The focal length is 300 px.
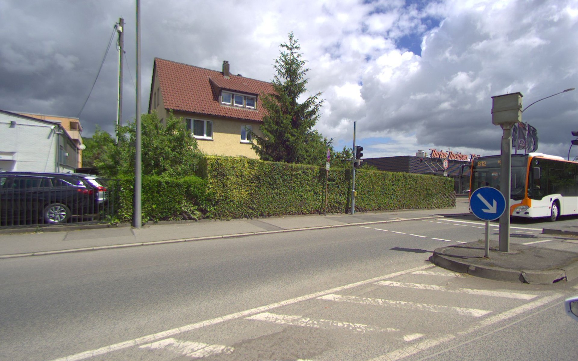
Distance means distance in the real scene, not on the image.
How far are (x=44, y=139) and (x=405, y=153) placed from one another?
3241cm

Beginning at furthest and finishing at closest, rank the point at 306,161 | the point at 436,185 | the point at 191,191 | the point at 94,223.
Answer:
the point at 436,185 → the point at 306,161 → the point at 191,191 → the point at 94,223

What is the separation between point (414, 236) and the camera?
8.52 m

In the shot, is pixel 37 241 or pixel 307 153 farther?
pixel 307 153

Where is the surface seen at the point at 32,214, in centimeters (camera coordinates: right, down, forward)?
(-717, 84, 821)

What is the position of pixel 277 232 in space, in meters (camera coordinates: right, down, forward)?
(-0.42, 1.43, 8.81)

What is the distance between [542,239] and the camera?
26.3 feet

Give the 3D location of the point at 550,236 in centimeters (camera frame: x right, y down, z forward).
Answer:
(757, 150, 865)

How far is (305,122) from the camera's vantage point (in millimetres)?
15981

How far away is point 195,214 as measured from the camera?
10117 mm

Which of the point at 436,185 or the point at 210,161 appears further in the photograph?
the point at 436,185

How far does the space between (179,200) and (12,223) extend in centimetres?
410

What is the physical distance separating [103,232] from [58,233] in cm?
100

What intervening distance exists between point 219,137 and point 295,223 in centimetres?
1545

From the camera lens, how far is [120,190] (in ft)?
28.9

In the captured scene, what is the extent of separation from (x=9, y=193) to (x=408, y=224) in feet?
39.2

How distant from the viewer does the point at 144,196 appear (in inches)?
360

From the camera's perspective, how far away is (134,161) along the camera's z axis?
347 inches

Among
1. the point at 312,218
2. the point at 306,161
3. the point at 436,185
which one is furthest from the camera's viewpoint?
the point at 436,185

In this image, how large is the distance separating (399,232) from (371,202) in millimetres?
6145

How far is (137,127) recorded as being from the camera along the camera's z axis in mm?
8845

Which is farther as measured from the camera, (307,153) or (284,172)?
(307,153)

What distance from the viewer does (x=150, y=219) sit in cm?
930
